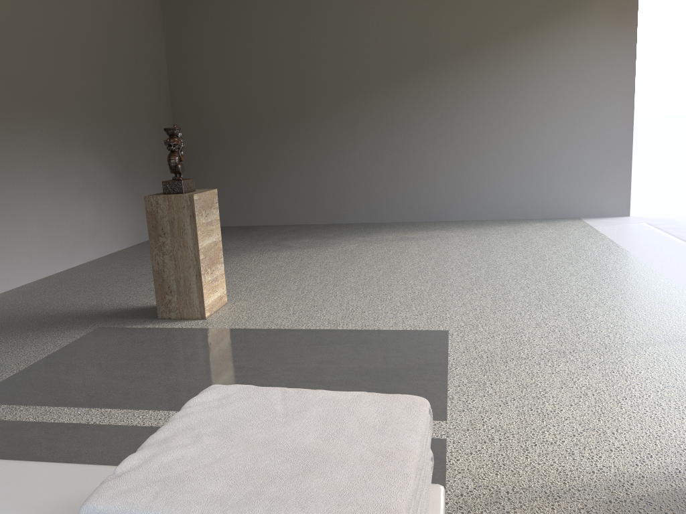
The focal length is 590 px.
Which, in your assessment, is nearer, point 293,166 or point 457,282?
point 457,282

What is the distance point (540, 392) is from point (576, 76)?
4.68 meters

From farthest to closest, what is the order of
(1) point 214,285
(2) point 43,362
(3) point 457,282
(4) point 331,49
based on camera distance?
(4) point 331,49, (3) point 457,282, (1) point 214,285, (2) point 43,362

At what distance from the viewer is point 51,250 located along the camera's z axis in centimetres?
472

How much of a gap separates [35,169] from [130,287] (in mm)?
1300

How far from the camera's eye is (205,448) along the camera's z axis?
0.66 meters

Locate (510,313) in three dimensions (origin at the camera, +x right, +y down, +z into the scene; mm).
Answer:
(880, 329, 3128)

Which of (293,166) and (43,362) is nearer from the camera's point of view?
(43,362)

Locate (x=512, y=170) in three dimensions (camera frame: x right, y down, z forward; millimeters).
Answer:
(1775, -848, 6232)

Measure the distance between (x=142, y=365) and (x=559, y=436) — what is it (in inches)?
69.8

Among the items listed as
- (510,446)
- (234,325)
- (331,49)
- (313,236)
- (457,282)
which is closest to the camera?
(510,446)

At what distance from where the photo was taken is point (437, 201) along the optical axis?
643 cm

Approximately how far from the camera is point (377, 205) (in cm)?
656

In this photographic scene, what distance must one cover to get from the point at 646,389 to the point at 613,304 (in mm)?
1110

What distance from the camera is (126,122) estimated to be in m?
5.84

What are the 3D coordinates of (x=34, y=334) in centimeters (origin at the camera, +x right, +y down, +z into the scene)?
(-165, 45, 319)

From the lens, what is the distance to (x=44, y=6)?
468 cm

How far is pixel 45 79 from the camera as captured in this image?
468 cm

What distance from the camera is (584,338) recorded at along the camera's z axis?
271 centimetres

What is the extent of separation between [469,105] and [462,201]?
1008mm

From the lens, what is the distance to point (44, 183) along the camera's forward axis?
465 centimetres

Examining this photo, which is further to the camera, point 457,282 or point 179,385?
point 457,282

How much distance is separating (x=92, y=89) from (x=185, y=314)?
9.81ft
